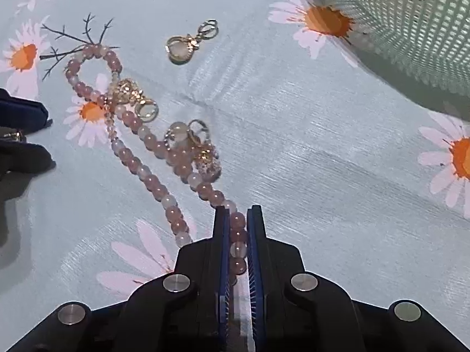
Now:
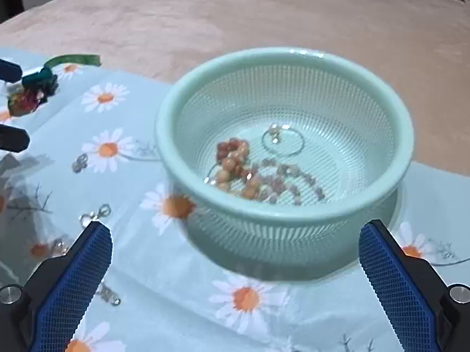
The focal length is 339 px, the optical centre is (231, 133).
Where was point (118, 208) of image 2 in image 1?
[231, 26]
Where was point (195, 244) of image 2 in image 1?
[374, 72]
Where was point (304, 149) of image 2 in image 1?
out of view
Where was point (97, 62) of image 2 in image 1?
out of view
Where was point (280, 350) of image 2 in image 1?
out of view
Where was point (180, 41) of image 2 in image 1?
out of view
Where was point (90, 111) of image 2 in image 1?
out of view
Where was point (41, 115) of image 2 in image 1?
out of view
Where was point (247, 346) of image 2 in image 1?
out of view
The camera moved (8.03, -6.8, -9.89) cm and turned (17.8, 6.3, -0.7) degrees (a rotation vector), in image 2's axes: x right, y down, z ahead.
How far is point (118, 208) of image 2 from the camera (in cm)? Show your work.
In image 1: (231, 26)
Lens distortion: too large to triangulate
Estimated depth ≈ 28.4 cm
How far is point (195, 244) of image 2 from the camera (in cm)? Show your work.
In image 1: (374, 72)
Lens distortion: too large to triangulate
Estimated depth ≈ 25.9 cm
